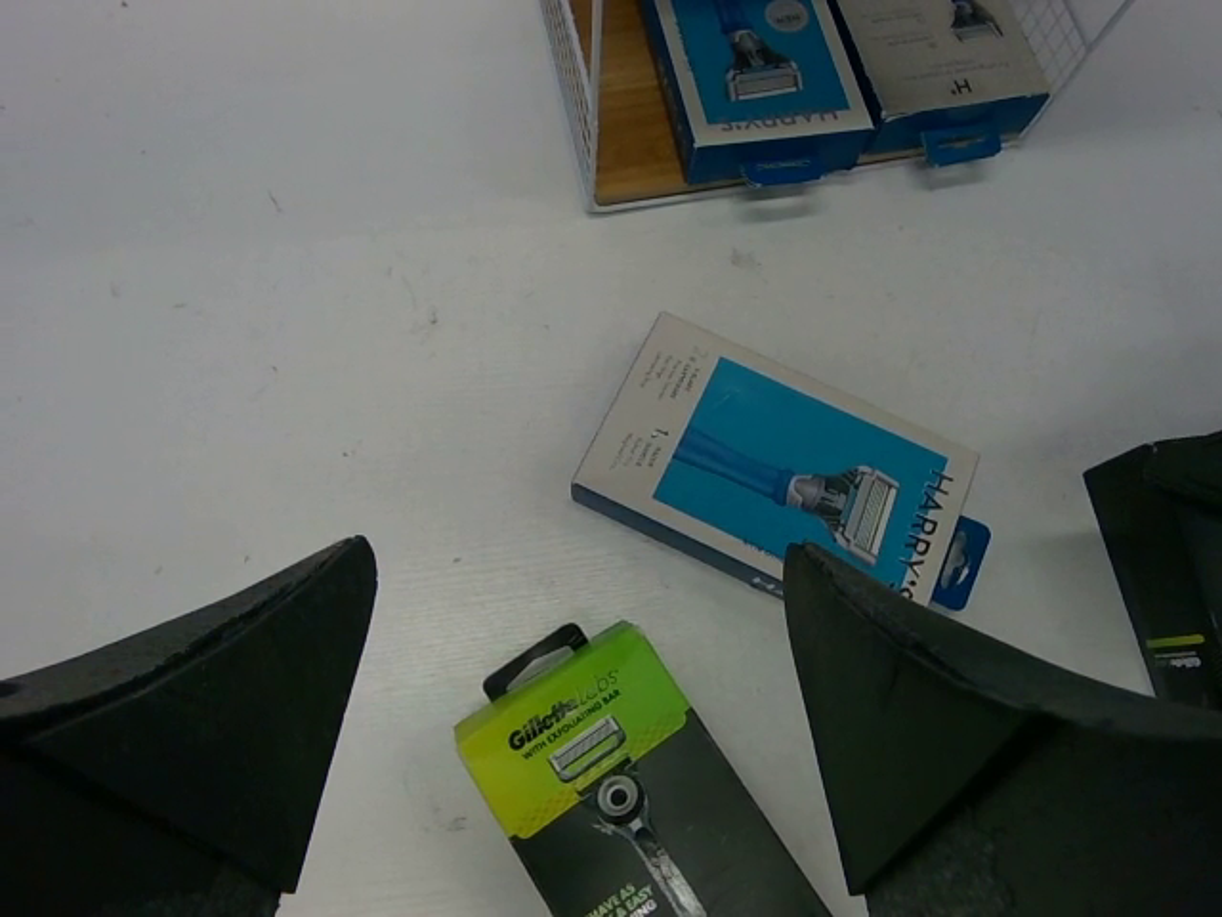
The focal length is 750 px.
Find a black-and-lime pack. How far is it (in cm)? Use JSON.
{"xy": [631, 820], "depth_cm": 32.0}
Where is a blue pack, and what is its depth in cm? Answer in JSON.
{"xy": [766, 104], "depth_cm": 44.9}
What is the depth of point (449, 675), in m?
0.388
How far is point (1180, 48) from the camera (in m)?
0.539
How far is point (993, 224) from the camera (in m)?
0.486
